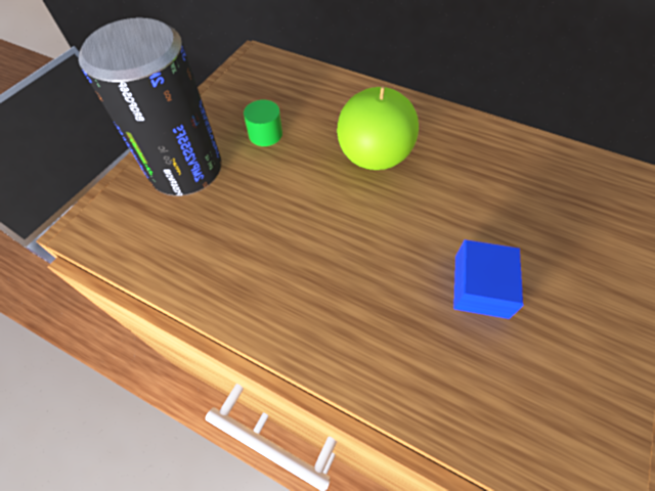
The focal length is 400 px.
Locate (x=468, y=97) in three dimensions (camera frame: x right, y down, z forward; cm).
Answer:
(31.7, -33.3, 89.3)

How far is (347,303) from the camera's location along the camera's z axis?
11.55 inches

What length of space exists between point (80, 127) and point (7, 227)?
0.217 meters

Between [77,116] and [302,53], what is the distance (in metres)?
0.546

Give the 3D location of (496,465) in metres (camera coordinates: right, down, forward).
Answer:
(0.102, 0.132, 0.238)

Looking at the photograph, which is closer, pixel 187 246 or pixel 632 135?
pixel 187 246

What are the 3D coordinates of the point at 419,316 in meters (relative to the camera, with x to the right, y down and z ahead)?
(0.066, 0.052, 0.287)

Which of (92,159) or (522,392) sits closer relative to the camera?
(522,392)

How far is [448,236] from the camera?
323 mm

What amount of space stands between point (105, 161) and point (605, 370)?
836 mm

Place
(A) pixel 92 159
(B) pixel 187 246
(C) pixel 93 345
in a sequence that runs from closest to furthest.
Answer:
1. (B) pixel 187 246
2. (C) pixel 93 345
3. (A) pixel 92 159

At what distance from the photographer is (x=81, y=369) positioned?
4.639ft

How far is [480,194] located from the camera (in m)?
0.345

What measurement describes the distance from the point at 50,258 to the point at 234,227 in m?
0.531

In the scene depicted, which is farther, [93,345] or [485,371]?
[93,345]

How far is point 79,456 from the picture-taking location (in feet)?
4.169

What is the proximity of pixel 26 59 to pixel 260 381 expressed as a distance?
1.151 m

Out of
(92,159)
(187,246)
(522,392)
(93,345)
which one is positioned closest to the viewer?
(522,392)

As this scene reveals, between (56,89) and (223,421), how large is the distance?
2.277 ft

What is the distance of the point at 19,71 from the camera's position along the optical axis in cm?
96.8

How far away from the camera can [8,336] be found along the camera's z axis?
148.1cm

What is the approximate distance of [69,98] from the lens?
0.720 metres

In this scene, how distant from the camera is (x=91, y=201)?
0.345m
